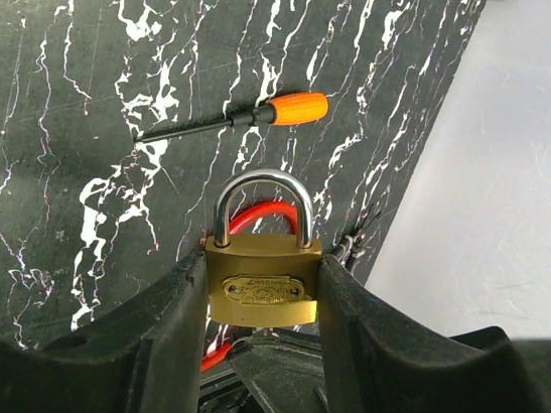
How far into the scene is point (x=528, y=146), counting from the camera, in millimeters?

625 millimeters.

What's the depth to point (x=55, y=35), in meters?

0.23 meters.

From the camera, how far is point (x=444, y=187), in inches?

27 inches.

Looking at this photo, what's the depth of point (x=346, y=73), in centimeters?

45 centimeters.

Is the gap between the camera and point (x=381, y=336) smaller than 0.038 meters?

No.

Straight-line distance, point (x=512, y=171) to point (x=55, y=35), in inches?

24 inches.

